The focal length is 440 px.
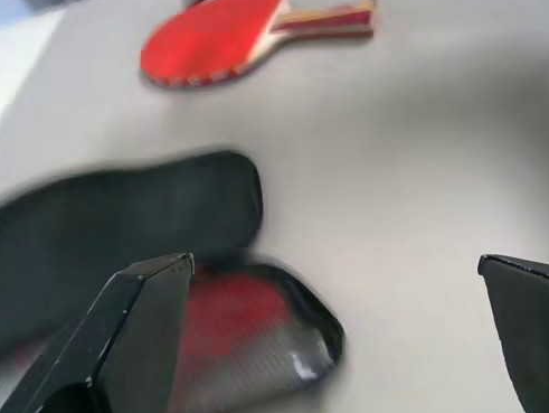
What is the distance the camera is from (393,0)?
403mm

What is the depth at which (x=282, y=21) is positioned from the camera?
41.0cm

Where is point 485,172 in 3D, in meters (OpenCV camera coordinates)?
(0.132, -0.021, 0.268)

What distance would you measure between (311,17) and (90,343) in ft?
1.25

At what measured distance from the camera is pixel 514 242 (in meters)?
0.24

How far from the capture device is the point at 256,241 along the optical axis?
294 millimetres

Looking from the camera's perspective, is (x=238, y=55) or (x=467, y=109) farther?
(x=238, y=55)

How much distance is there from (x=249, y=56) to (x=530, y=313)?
37.0 centimetres

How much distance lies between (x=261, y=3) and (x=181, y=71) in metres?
0.10

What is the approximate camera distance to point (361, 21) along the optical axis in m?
0.37

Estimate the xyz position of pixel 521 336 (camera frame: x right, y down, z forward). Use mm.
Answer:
(49, 26, 82)

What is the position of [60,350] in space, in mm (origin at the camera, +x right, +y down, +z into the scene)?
(-30, 21, 63)

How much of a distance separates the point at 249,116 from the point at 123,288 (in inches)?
12.39

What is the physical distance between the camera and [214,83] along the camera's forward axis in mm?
422

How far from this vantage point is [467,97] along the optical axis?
12.07 inches

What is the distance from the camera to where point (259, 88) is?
0.40 m

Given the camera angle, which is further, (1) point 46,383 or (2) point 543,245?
(2) point 543,245

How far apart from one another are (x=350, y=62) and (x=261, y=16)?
11.4 centimetres

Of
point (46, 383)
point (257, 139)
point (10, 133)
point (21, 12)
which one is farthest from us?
point (21, 12)

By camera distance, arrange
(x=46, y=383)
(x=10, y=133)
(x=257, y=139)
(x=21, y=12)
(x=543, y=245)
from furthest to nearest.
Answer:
(x=21, y=12) → (x=10, y=133) → (x=257, y=139) → (x=543, y=245) → (x=46, y=383)

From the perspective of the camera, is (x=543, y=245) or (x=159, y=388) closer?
(x=159, y=388)

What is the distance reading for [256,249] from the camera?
0.29 m

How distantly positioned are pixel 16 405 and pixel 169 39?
0.48m
